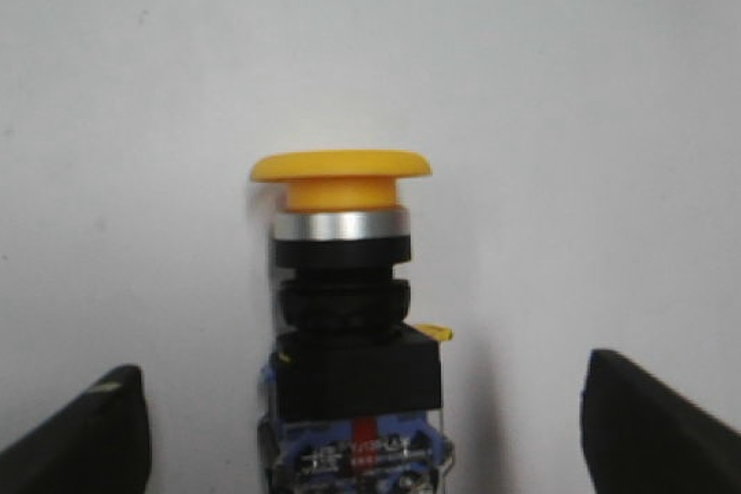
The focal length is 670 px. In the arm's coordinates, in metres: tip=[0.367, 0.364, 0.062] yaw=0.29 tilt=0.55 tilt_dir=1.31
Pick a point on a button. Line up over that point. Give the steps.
Button: at (350, 367)
Going straight down, the gripper lands at: (367, 406)
Gap right in the image ≈ -0.003 m
Gap up in the image ≈ 0.007 m
Image right, in the arm's axes = (cos(yaw), sin(yaw)) = (cos(0.29), sin(0.29)) = (0.958, 0.286)
Image up, in the arm's axes = (-sin(yaw), cos(yaw)) = (-0.286, 0.958)
Move = gap right × image right + gap up × image up = -0.003 × (0.958, 0.286) + 0.007 × (-0.286, 0.958) = (-0.005, 0.006) m
Target = tip + move = (0.367, 0.364) + (-0.005, 0.006) = (0.362, 0.370) m
Length of the move = √((-0.005)² + 0.006²) = 0.008 m
Lined up before moving (within 0.02 m)? 0.008 < 0.02, so yes
